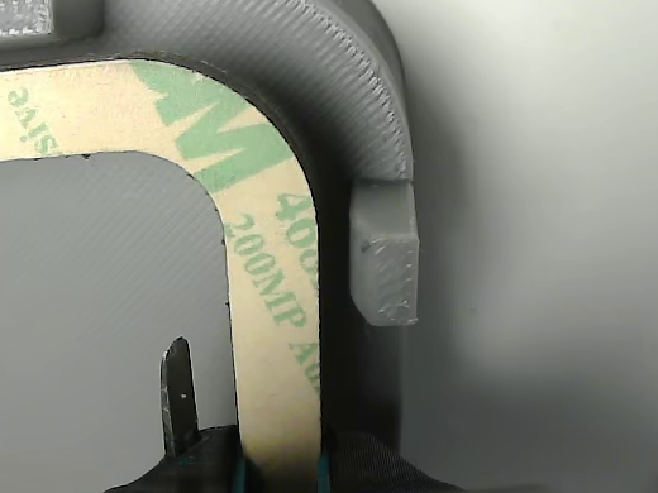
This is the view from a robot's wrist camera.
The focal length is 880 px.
Operator: am i right that the spot at (424, 38) is further from camera than the spot at (595, 460)
(yes/no)
Robot: No.
Operator: am i right that the spot at (515, 432) is further from camera than the spot at (551, 48)
(yes/no)
Robot: Yes.
Operator: Is the spot at (567, 33) at less than 4.7 inches from the camera? (yes/no)
Robot: No.
